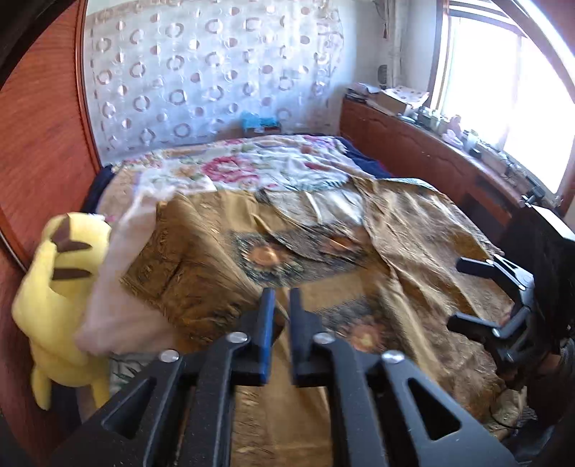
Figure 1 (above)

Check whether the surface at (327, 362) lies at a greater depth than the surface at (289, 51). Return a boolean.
False
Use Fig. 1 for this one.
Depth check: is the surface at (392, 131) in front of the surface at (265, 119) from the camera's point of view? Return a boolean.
True
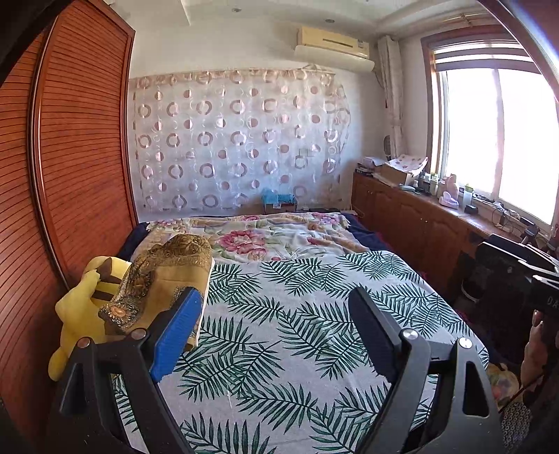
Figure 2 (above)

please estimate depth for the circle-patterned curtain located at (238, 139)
Roughly 1874 mm.
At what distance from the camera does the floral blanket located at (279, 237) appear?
Roughly 1258 mm.
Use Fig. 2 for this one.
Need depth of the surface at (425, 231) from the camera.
Roughly 1332 mm.
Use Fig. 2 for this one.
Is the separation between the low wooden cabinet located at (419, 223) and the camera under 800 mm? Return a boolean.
False
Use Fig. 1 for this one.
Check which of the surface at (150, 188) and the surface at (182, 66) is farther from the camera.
The surface at (182, 66).
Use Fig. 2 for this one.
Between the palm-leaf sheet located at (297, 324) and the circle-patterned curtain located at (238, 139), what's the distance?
Roughly 1882 mm.
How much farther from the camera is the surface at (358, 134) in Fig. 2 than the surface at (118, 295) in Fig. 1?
1825 mm.
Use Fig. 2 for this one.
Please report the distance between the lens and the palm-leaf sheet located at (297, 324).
Roughly 357 mm.
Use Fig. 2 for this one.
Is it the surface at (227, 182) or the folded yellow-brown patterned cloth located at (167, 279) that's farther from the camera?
The surface at (227, 182).
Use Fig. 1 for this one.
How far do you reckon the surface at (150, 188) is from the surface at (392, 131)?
Roughly 1697 mm.
